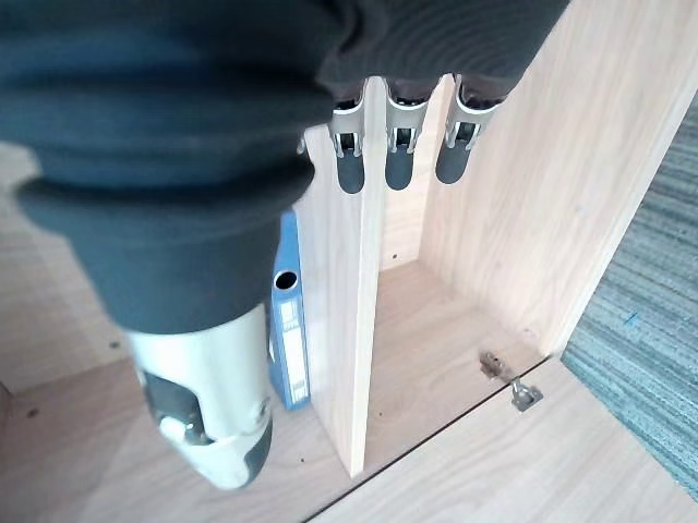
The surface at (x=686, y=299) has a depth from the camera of 0.40 m.
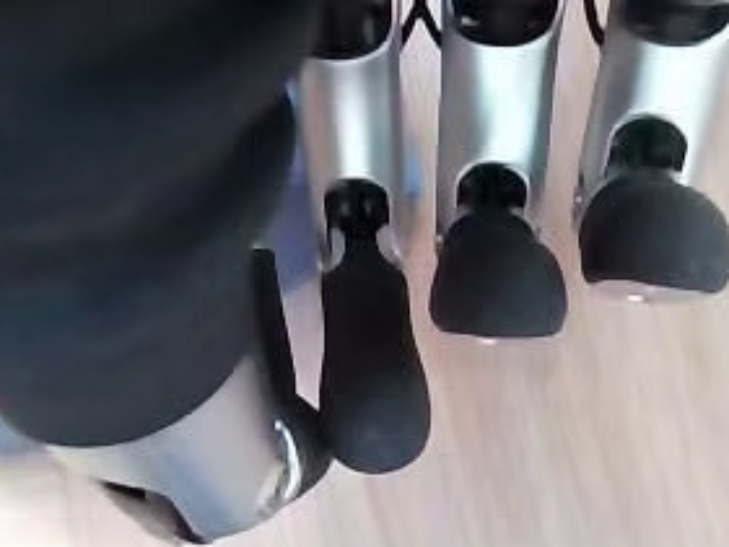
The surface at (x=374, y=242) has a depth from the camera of 0.14 m.
